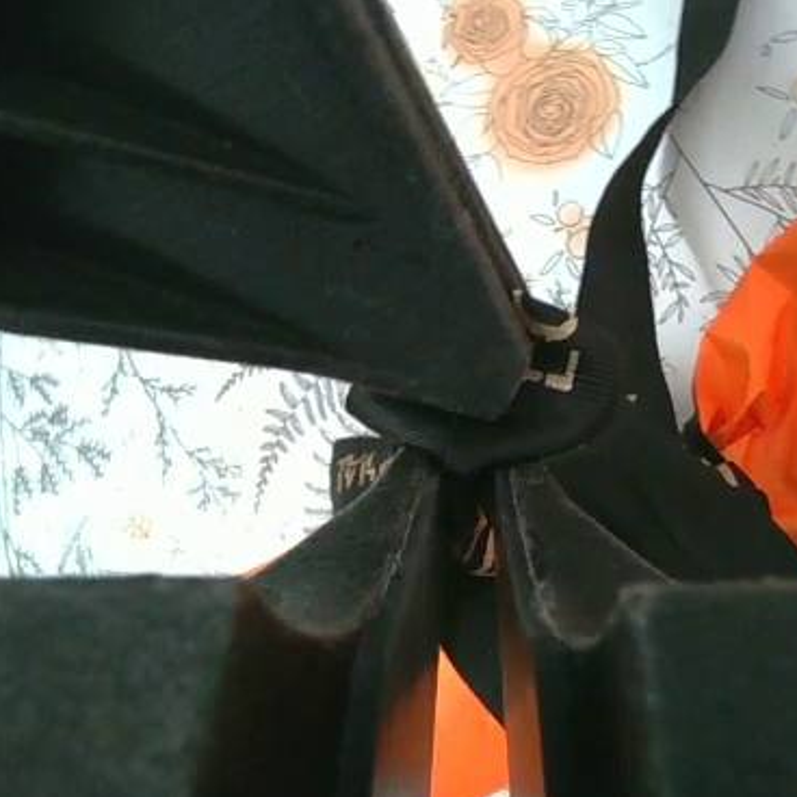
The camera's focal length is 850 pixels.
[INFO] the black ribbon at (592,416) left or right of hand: right
